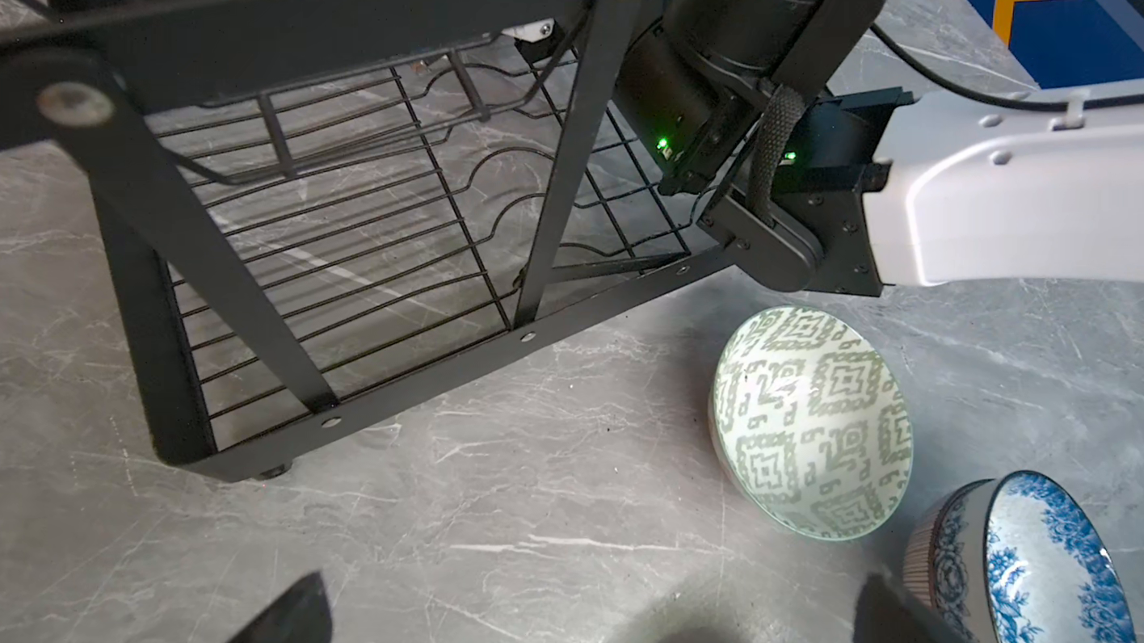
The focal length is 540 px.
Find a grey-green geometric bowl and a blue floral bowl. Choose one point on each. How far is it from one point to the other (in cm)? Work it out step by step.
Grey-green geometric bowl: at (807, 408), depth ~ 35.0 cm
Blue floral bowl: at (1007, 565), depth ~ 31.6 cm
Difference across the image ~ 13.0 cm
Depth difference = 35.0 - 31.6 = 3.4 cm
Total distance = sqrt(difference across the image**2 + depth difference**2) = sqrt(13.0**2 + 3.4**2) = 13.4 cm
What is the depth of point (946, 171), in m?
0.196
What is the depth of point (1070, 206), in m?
0.181
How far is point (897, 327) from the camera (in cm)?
40.3
